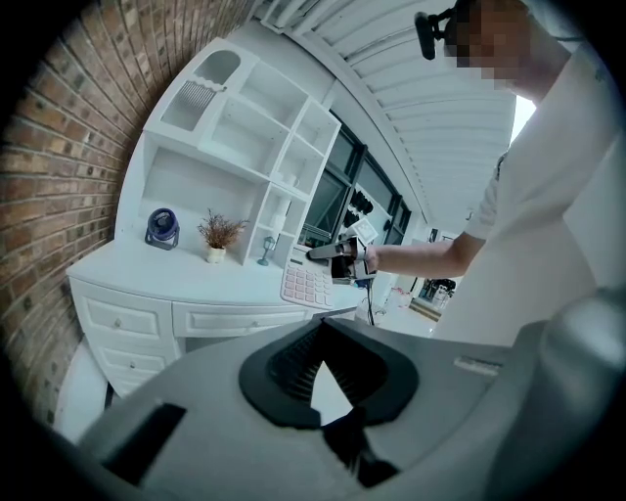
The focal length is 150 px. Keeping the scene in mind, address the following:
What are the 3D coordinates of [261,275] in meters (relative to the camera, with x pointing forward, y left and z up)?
(0.777, 0.304, -0.148)

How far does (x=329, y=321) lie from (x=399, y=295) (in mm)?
3532

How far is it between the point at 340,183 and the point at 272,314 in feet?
6.086

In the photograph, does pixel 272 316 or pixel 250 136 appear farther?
pixel 250 136

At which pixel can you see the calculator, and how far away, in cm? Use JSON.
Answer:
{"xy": [306, 284], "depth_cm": 30.7}

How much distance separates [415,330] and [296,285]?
2.997m

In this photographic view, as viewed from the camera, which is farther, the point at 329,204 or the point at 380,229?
the point at 380,229

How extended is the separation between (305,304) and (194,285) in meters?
0.455

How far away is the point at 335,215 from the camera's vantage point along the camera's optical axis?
6.617 ft

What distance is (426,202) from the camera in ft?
10.747

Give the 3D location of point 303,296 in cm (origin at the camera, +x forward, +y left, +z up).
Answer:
(28.3, 2.6, -9.6)

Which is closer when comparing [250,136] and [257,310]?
[257,310]

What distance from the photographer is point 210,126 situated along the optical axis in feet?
1.774

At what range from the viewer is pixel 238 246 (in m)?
0.985

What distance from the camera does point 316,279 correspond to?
0.330 meters

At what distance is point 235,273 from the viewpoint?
0.672 meters

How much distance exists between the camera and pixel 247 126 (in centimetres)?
74.6

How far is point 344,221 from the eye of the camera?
221.1cm
